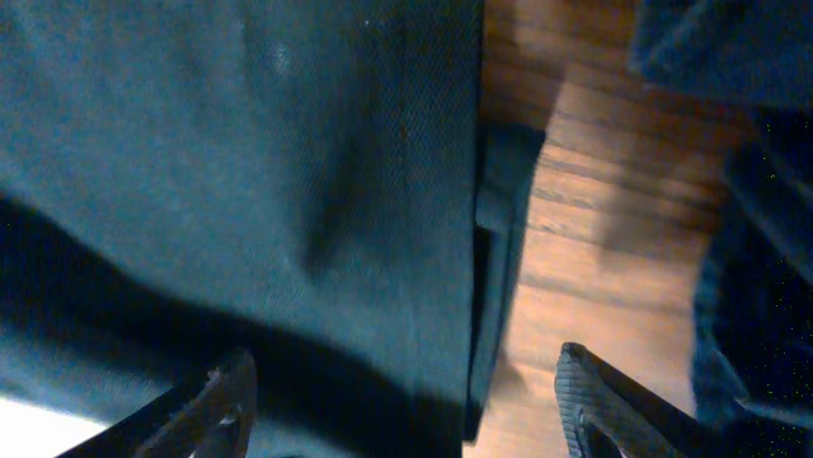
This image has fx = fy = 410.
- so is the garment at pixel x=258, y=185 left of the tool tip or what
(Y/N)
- Y.
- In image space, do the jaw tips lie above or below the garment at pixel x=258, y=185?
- Below.
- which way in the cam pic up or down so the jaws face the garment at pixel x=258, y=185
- Up.
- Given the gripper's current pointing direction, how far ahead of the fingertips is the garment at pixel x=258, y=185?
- 0.034 m.
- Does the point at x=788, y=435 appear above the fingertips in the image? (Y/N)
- N.
